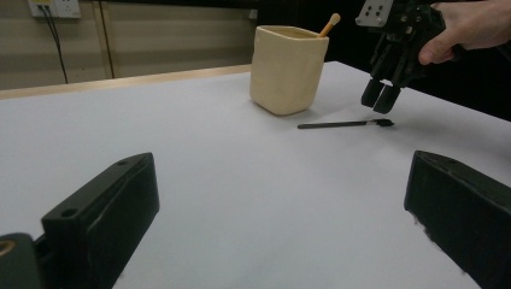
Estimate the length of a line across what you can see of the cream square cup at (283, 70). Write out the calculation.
Real size ≈ 9.9 cm
Edges: (252, 65), (320, 76)
Apparent size = √((320 - 252)² + (76 - 65)²) = 69 px
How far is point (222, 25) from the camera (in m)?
1.631
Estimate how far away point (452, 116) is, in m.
0.469
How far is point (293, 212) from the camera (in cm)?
22.8
